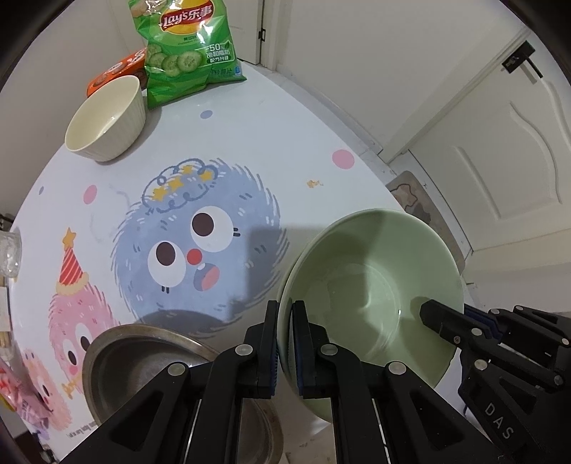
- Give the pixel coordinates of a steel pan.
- (142, 360)
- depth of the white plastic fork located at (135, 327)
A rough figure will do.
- There isn't a white plastic fork in this view.
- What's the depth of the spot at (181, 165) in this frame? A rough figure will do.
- The spot at (181, 165) lies at roughly 8 inches from the camera.
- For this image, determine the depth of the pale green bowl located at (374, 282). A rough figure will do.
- The pale green bowl located at (374, 282) sits 6 inches from the camera.
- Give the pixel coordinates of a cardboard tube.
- I can't find the cardboard tube in this picture.
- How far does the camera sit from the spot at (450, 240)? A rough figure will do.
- The camera sees the spot at (450, 240) at a depth of 39 inches.
